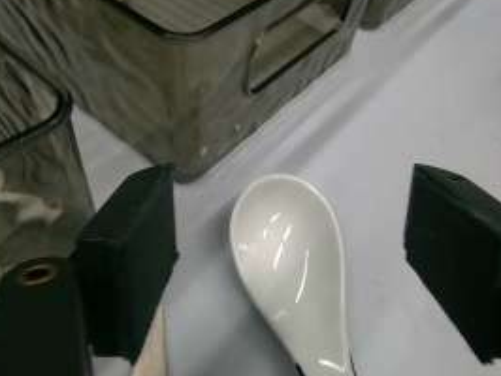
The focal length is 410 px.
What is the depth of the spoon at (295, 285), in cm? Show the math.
Physical size ≈ 3.9 cm
Edge pixels: (247, 291), (344, 280)
Size in pixels = √((344 - 247)² + (291 - 280)²) = 98 px
Depth = focal length · physical size / size in pixels = 410 · 3.9 / 98 = 16.3 cm
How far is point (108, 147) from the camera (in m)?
0.19
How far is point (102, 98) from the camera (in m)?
0.18
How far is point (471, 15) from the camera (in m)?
0.30
